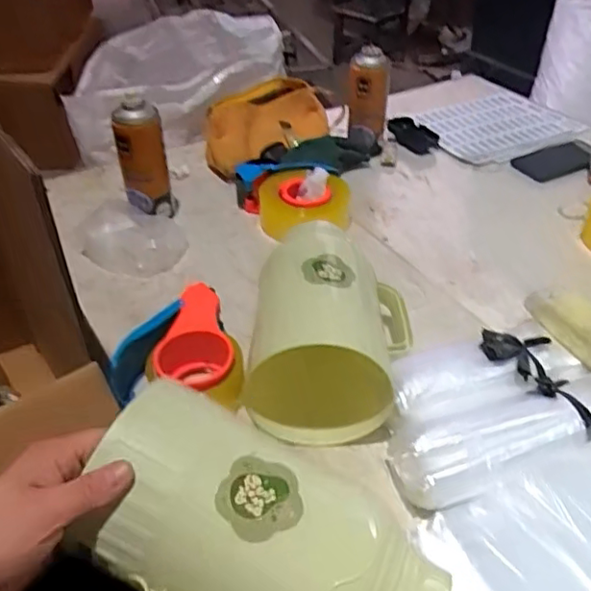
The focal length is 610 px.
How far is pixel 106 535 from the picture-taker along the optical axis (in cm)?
39.2

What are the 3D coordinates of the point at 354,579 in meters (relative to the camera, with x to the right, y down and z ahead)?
(0.036, 0.175, 0.373)

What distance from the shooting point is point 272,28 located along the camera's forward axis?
1166 millimetres

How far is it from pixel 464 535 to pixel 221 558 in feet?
0.751

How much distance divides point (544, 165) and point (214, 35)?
0.716m

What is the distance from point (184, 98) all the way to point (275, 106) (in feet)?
0.598

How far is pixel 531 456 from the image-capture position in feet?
1.759

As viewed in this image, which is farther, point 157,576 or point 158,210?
point 158,210

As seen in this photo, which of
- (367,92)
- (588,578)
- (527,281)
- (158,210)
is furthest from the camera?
(367,92)

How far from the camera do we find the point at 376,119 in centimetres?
106.1

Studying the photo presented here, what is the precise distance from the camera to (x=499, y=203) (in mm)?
969

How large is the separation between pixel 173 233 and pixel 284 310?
337mm

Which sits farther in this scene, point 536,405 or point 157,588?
point 536,405

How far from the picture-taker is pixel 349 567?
1.231 ft

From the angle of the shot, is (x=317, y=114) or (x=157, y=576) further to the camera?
(x=317, y=114)

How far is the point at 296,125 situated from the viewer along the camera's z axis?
107.3 centimetres

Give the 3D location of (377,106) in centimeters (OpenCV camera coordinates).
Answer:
(13.8, -31.8, 103.5)

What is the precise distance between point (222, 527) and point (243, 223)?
1.955 feet

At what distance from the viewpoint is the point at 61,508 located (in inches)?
14.27

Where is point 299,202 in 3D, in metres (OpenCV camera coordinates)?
(0.006, -0.134, 0.889)

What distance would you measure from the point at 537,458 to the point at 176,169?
755mm

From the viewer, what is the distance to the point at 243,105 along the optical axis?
103.3 centimetres

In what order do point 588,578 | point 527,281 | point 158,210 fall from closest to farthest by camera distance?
point 588,578 → point 527,281 → point 158,210
